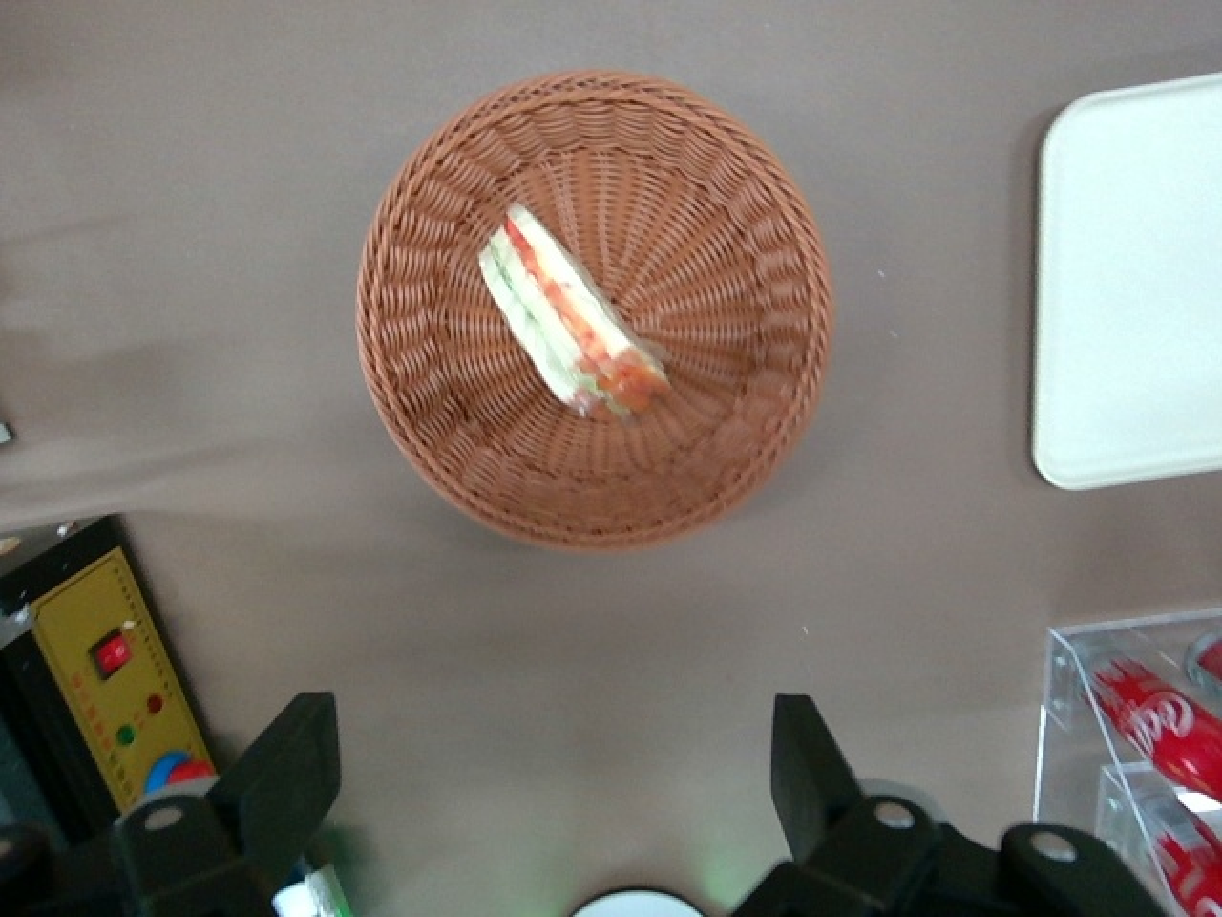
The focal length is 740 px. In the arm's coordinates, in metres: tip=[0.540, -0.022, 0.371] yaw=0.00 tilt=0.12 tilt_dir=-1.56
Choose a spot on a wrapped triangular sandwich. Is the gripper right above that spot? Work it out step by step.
Wrapped triangular sandwich: at (569, 318)
Spot straight below the gripper: (594, 393)
Error right in the image ≈ -0.010 m
Error up in the image ≈ 0.062 m
Image right, in the arm's axes = (cos(yaw), sin(yaw)) = (cos(0.00), sin(0.00)) = (1.000, 0.000)
Image up, in the arm's axes = (-sin(yaw), cos(yaw)) = (0.000, 1.000)
Move = error right × image right + error up × image up = -0.010 × (1.000, 0.000) + 0.062 × (0.000, 1.000) = (-0.010, 0.062) m
Target = tip + move = (0.540, -0.022) + (-0.010, 0.062) = (0.530, 0.040) m
Length of the move = √((-0.010)² + 0.062²) = 0.063 m
Lined up (within 0.02 m)? 0.063 ≥ 0.02, so no
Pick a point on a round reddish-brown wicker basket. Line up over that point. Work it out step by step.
Round reddish-brown wicker basket: at (764, 411)
Spot straight below the gripper: (594, 393)
Error right in the image ≈ 0.114 m
Error up in the image ≈ -0.006 m
Image right, in the arm's axes = (cos(yaw), sin(yaw)) = (cos(0.00), sin(0.00)) = (1.000, 0.000)
Image up, in the arm's axes = (-sin(yaw), cos(yaw)) = (0.000, 1.000)
Move = error right × image right + error up × image up = 0.114 × (1.000, 0.000) + (-0.006) × (0.000, 1.000) = (0.114, -0.006) m
Target = tip + move = (0.540, -0.022) + (0.114, -0.006) = (0.654, -0.028) m
Length of the move = √(0.114² + (-0.006)²) = 0.114 m
Lined up to begin with (within 0.02 m)? 0.114 ≥ 0.02, so no
